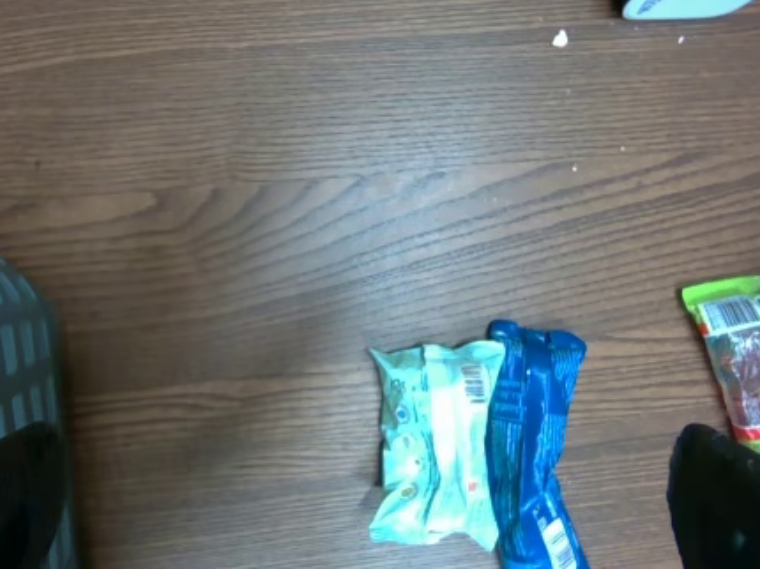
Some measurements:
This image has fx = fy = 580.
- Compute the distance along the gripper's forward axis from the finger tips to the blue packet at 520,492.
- Roughly 17.7 cm.
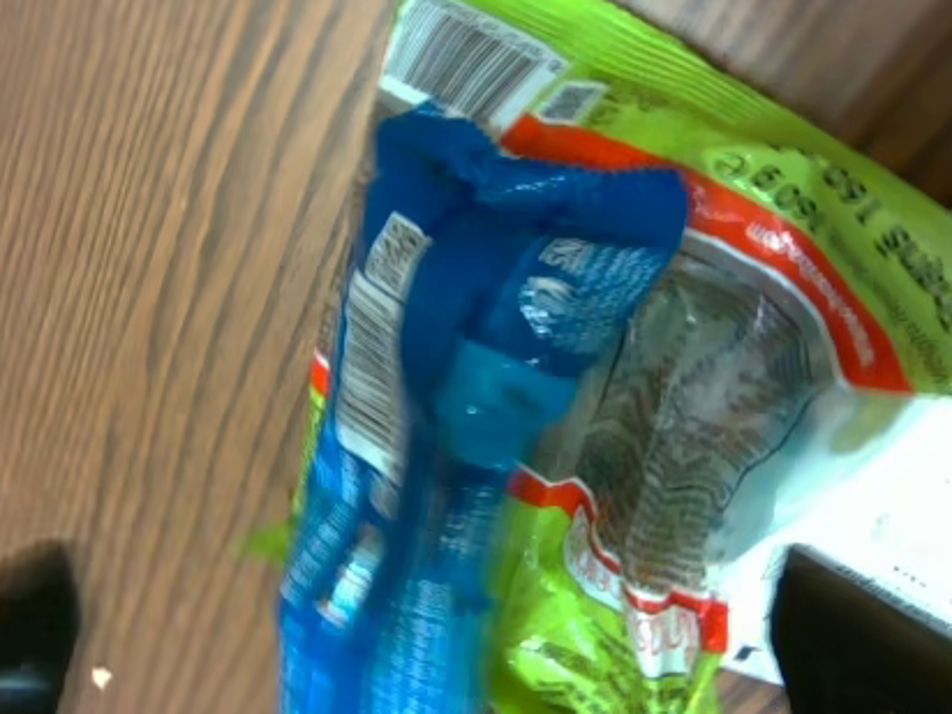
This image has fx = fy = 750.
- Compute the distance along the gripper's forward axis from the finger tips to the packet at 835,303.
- Roughly 4.1 cm.
